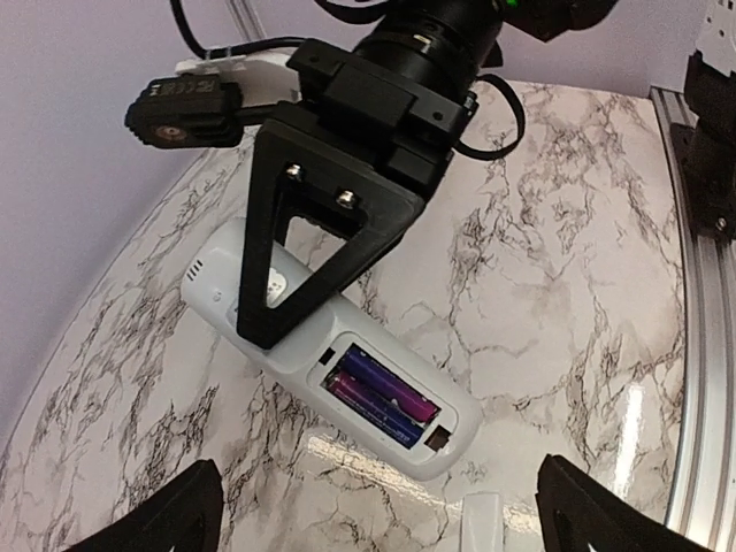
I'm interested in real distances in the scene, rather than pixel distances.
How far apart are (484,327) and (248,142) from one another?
492 mm

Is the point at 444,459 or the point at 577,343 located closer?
the point at 444,459

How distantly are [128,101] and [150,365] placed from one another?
42.5 centimetres

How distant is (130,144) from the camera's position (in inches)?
20.22

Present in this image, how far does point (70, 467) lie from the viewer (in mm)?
312

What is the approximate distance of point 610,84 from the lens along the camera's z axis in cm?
48.0

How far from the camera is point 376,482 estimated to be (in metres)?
0.254

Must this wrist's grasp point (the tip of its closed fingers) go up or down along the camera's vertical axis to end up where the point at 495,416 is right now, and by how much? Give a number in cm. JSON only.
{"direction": "down", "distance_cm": 4.3}

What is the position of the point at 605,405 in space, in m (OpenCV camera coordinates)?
(0.169, 0.089, 0.241)

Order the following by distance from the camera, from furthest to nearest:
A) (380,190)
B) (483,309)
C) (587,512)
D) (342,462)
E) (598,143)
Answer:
1. (598,143)
2. (483,309)
3. (342,462)
4. (380,190)
5. (587,512)

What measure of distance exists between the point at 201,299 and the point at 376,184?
0.083 m

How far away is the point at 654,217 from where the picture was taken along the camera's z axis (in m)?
0.319

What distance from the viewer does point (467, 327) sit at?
0.309m

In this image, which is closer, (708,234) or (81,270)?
(708,234)

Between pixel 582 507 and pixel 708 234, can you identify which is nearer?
pixel 582 507

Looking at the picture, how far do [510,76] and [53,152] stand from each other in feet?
2.350

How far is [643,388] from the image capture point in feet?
0.781

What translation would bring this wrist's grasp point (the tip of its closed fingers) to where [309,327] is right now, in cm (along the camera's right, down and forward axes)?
(-2.6, -3.7, 5.3)

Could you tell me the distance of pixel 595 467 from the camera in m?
0.218

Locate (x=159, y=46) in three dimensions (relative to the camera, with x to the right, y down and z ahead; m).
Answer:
(-0.364, -0.400, 0.501)

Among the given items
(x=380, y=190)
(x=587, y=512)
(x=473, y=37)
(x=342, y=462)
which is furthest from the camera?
(x=342, y=462)

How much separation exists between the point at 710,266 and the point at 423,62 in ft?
1.088

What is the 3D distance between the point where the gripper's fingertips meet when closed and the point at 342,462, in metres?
0.194

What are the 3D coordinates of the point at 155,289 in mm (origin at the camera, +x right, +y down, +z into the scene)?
(-276, 6, 437)

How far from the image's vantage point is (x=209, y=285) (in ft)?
0.476

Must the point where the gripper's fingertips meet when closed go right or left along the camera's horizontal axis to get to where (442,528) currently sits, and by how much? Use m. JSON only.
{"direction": "right", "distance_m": 0.044}

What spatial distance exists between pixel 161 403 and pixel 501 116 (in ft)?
1.735
